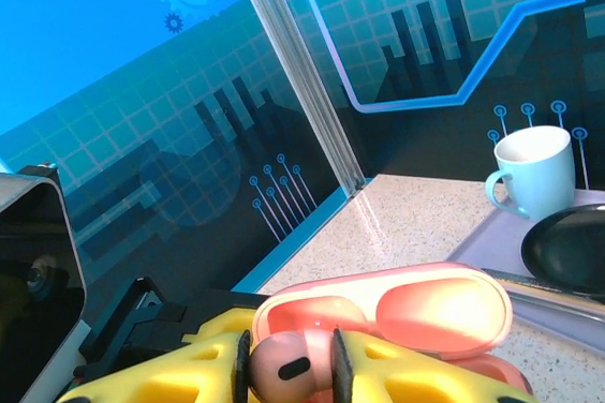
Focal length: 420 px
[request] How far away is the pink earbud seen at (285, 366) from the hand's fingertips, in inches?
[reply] 0.4 in.
